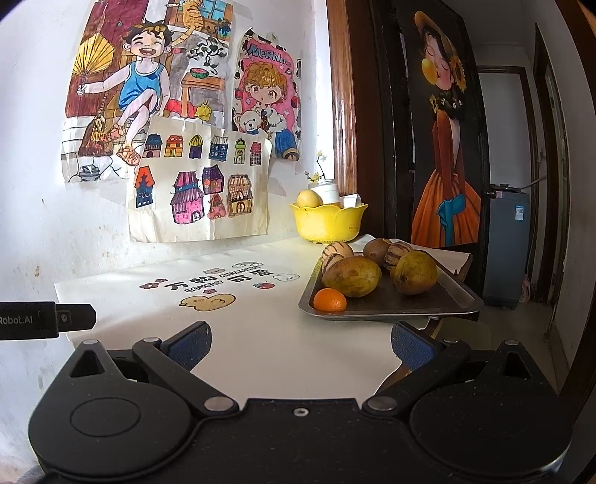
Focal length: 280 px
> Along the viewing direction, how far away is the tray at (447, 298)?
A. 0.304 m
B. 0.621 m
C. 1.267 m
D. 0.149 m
A
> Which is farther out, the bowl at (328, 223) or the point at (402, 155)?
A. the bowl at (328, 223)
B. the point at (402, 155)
B
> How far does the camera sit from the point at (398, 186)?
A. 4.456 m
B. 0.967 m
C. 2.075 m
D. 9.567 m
B
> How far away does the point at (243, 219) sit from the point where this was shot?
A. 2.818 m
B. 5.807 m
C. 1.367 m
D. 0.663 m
D
